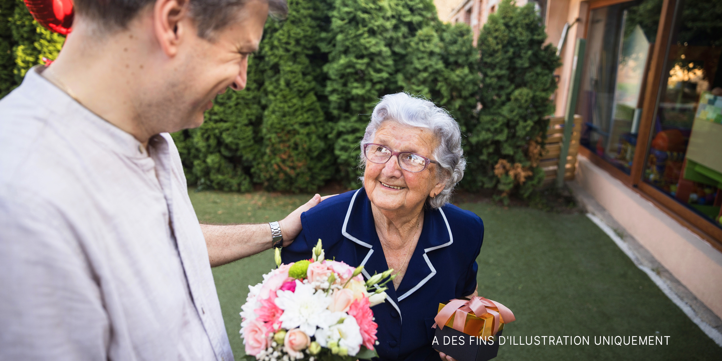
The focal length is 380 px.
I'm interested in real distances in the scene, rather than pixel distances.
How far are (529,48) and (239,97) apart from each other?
4.67m

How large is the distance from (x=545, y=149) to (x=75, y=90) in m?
6.50

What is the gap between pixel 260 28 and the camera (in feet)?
3.62

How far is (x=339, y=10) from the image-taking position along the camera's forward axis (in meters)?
5.91

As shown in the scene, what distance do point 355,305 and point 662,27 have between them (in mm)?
6057

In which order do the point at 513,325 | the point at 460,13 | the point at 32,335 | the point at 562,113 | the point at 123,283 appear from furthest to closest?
the point at 460,13, the point at 562,113, the point at 513,325, the point at 123,283, the point at 32,335

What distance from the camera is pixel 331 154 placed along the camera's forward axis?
6.70m

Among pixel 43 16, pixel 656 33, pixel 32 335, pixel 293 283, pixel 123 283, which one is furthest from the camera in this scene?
pixel 656 33

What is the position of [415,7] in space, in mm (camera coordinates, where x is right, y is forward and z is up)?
(860, 6055, 2731)

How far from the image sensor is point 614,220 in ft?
18.1

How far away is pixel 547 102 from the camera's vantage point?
235 inches

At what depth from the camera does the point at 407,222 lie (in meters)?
2.22

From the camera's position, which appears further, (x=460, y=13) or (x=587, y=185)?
(x=460, y=13)

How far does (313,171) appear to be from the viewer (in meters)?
6.57

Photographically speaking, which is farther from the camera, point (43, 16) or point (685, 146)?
point (685, 146)

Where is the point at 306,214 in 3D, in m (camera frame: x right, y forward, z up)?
(-0.29, 2.09, -0.19)

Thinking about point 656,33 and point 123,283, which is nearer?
point 123,283

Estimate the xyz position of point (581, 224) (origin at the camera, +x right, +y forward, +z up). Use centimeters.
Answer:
(320, 556, -64)

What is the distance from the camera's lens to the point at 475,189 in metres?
6.67

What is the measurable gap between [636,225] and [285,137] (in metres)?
5.15

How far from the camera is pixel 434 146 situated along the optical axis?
6.95 ft

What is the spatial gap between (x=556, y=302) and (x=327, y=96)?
15.2 ft

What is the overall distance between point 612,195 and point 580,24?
11.9 ft
